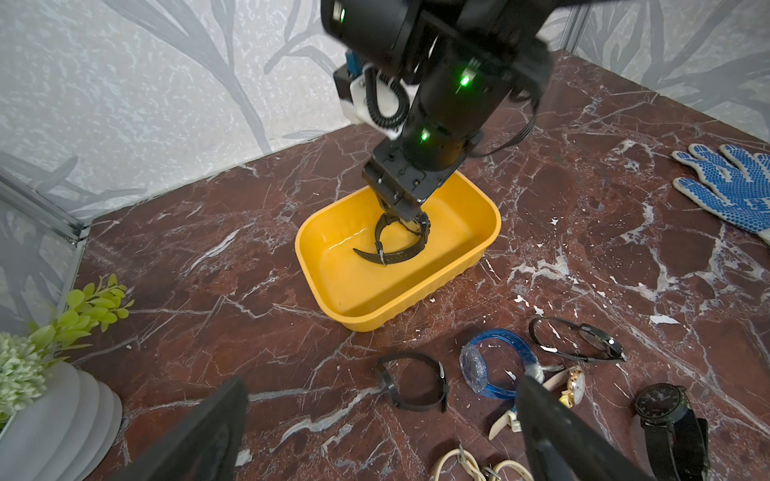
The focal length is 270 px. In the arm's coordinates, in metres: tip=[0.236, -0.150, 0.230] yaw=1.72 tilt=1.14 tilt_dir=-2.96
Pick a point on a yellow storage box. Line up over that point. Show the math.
Yellow storage box: at (324, 300)
Where the gripper would land: (399, 440)
Error right in the image ≈ -0.079 m
Error up in the image ≈ 0.119 m
Image right, in the arm's axes = (cos(yaw), sin(yaw)) = (cos(1.72), sin(1.72)) = (-0.149, 0.989)
Image up, in the arm's axes = (-sin(yaw), cos(yaw)) = (-0.989, -0.149)
Move = error right · image right + error up · image up = -0.079 · (-0.149, 0.989) + 0.119 · (-0.989, -0.149) = (-0.106, -0.096) m
Target = tip + move = (0.236, -0.150) + (-0.106, -0.096) = (0.130, -0.246) m
Length of the move = √((-0.106)² + (-0.096)²) = 0.143 m
Lined up to begin with (within 0.02 m)? 0.143 ≥ 0.02, so no
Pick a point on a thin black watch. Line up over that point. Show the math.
Thin black watch: at (412, 385)
Where the gripper would land: (399, 440)
Error right in the image ≈ 0.016 m
Error up in the image ≈ 0.046 m
Image right, in the arm's axes = (cos(yaw), sin(yaw)) = (cos(1.72), sin(1.72)) = (-0.149, 0.989)
Image up, in the arm's axes = (-sin(yaw), cos(yaw)) = (-0.989, -0.149)
Move = error right · image right + error up · image up = 0.016 · (-0.149, 0.989) + 0.046 · (-0.989, -0.149) = (-0.048, 0.009) m
Target = tip + move = (0.236, -0.150) + (-0.048, 0.009) = (0.188, -0.141) m
Length of the move = √((-0.048)² + 0.009²) = 0.049 m
Lined up to begin with (within 0.02 m)? 0.049 ≥ 0.02, so no
